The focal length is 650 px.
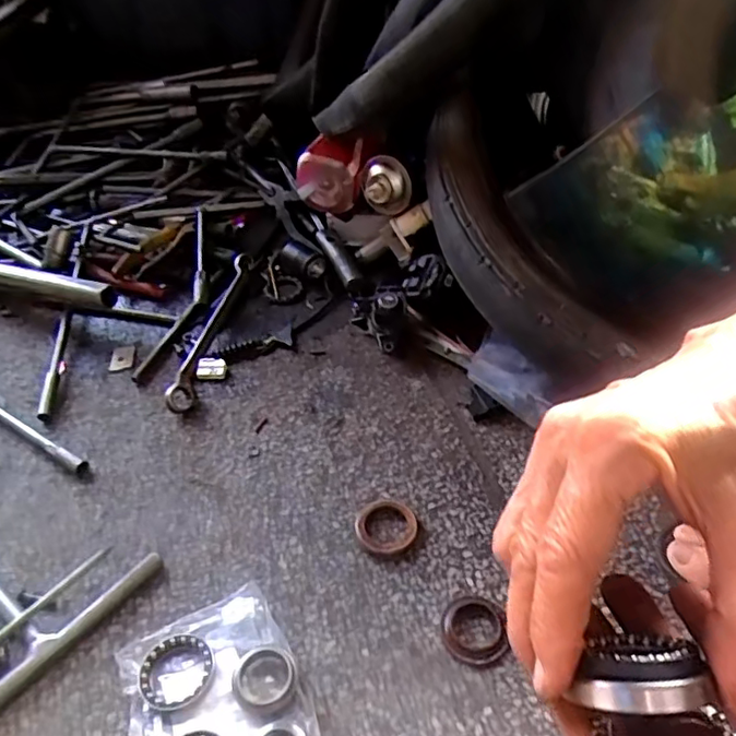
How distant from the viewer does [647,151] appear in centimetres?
48.4

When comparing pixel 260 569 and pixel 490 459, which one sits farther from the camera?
pixel 490 459

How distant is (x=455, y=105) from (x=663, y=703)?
1.711ft

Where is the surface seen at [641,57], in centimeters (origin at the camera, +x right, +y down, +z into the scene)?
(18.0, -20.4, 42.9)

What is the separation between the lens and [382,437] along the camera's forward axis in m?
0.557

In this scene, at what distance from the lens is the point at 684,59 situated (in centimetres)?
44.5

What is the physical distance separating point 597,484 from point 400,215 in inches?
20.30

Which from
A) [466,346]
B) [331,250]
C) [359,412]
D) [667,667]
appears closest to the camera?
[667,667]

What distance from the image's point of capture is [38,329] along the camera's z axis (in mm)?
673

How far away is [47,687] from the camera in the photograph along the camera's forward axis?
41.2 centimetres

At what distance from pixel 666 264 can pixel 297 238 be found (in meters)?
0.386

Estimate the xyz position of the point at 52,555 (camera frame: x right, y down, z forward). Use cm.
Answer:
(-23.4, 13.9, 48.5)

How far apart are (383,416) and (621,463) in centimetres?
37.9

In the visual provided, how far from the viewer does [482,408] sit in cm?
56.7

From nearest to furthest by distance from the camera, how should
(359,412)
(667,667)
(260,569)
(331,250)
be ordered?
(667,667) → (260,569) → (359,412) → (331,250)

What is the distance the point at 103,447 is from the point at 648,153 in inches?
19.50

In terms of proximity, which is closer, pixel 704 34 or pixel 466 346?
pixel 704 34

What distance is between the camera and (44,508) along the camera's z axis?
1.686 ft

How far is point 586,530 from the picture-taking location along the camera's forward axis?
20.0cm

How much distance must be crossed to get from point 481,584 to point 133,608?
0.241 m

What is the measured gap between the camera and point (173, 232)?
0.740 meters

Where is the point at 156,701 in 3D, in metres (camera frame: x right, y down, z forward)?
(-0.129, 0.203, 0.398)

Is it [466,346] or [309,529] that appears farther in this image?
[466,346]
